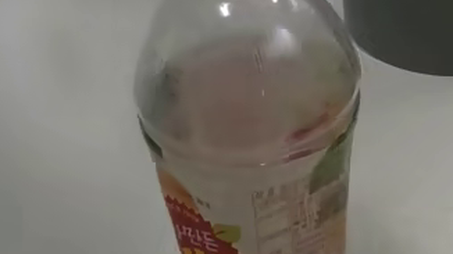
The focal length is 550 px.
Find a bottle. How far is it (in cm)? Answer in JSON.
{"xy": [246, 104], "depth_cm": 13.8}
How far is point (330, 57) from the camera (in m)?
0.14
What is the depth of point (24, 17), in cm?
51.3
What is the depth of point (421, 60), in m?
0.40
